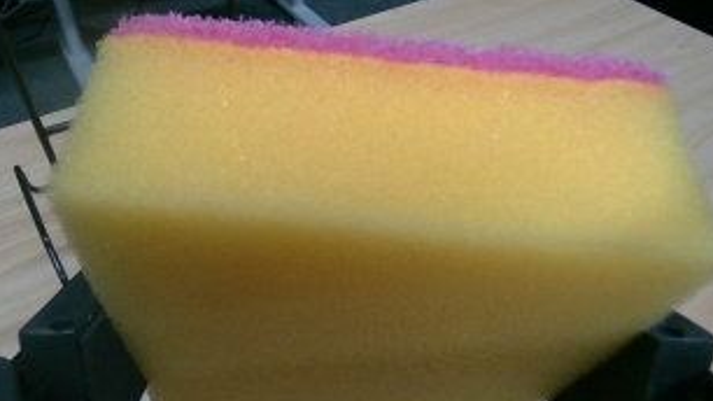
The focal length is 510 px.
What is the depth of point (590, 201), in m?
0.045
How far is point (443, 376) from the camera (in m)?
0.069
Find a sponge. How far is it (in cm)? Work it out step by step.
Position in the image: (387, 222)
Edge pixels: (66, 227), (695, 287)
Apparent span = sqrt((695 - 66)**2 + (287 - 227)**2) = 632 px
Actual span ~ 5.9 cm
Distance = focal length * actual span / apparent span = 510 * 5.9 / 632 = 4.8 cm
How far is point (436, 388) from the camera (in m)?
0.072
